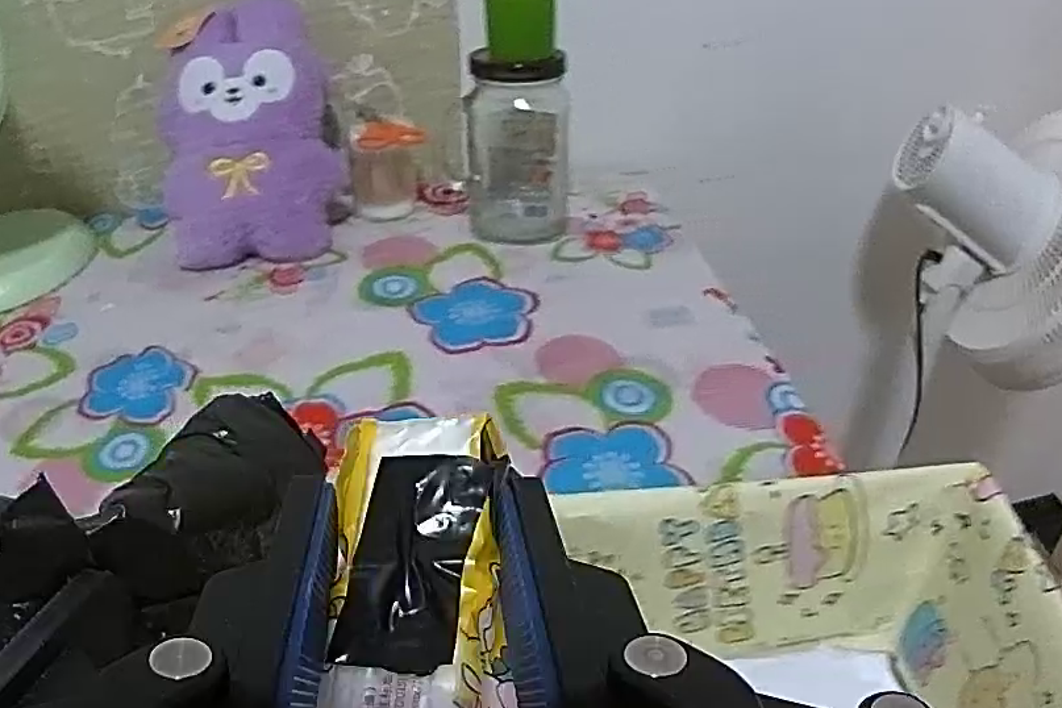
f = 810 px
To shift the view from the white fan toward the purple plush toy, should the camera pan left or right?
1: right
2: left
2: left
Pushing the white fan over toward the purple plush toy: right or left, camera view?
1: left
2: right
1: left
